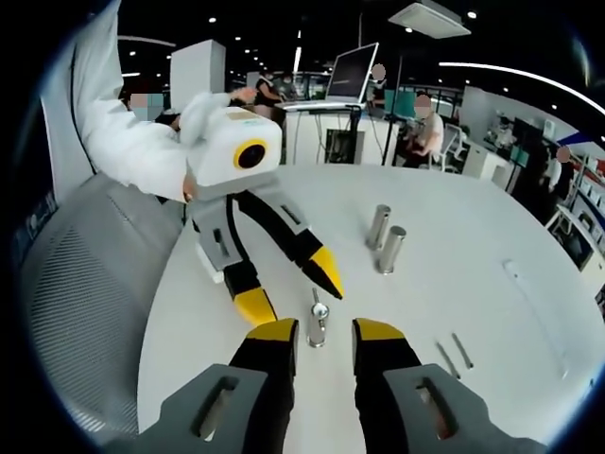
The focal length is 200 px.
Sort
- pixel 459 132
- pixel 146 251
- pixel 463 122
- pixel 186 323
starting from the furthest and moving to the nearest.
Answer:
pixel 463 122 → pixel 459 132 → pixel 146 251 → pixel 186 323

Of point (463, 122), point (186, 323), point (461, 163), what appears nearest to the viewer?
point (186, 323)

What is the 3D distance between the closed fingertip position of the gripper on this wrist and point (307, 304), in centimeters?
8.5

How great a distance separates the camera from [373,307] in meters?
0.206

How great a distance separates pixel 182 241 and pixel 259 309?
0.749 ft

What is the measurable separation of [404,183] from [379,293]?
367 mm

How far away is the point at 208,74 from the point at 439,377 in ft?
14.838

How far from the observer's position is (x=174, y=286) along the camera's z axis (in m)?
0.207

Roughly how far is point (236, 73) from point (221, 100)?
17.189 feet

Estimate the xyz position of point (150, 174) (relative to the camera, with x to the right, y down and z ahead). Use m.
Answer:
(-0.171, -0.060, 0.153)

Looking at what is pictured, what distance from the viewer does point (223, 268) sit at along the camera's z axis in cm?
13.2

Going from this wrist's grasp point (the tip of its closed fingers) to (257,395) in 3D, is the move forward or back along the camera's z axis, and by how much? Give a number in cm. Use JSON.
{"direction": "back", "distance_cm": 7.9}

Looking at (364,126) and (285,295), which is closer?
(285,295)

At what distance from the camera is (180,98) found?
9.035ft

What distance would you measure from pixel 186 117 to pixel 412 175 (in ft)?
1.966

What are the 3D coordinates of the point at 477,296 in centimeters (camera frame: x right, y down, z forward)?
(23.5, 9.3, 20.6)

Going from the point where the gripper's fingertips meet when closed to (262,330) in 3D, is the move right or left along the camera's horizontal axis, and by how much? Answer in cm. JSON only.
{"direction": "left", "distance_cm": 3.0}

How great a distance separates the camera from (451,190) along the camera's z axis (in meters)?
0.492

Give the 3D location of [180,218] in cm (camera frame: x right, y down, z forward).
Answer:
(-23.9, -2.3, 30.1)

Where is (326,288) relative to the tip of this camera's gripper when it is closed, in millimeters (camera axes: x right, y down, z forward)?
(7, -12, 45)

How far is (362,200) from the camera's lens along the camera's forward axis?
0.391 meters

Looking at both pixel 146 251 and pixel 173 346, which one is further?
pixel 146 251

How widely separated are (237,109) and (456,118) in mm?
5799

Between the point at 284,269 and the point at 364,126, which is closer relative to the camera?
the point at 284,269

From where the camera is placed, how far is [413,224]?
13.31 inches

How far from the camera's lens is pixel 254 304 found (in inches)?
5.10

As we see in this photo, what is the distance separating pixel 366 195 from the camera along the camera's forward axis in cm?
41.4
